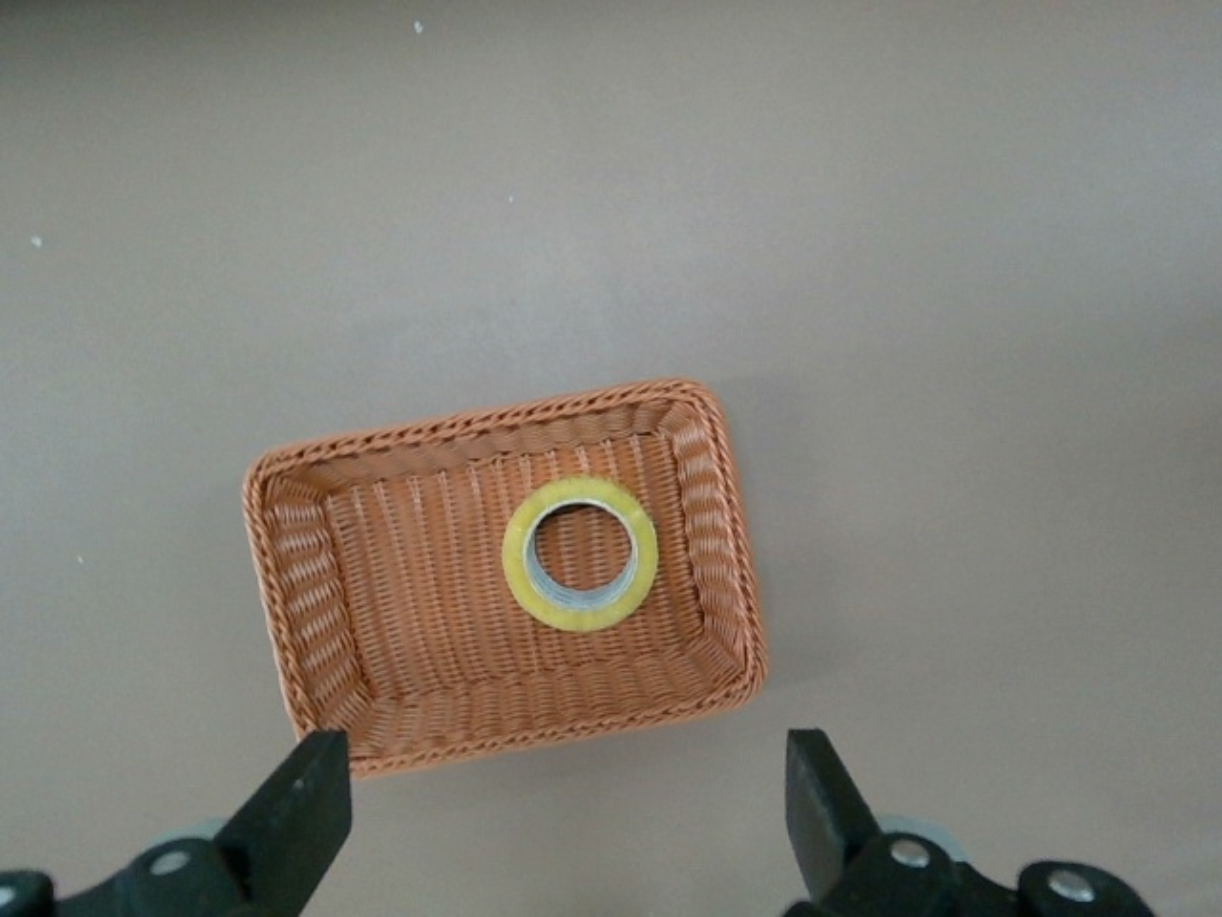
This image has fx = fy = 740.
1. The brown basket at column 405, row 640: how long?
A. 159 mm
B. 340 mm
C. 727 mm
B.
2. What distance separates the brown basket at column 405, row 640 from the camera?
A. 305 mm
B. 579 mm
B.
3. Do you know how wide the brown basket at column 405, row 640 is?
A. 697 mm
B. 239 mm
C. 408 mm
B.
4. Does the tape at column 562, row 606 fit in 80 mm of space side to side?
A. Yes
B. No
B.
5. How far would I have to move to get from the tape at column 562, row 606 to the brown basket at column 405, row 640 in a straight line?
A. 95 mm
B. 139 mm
B.
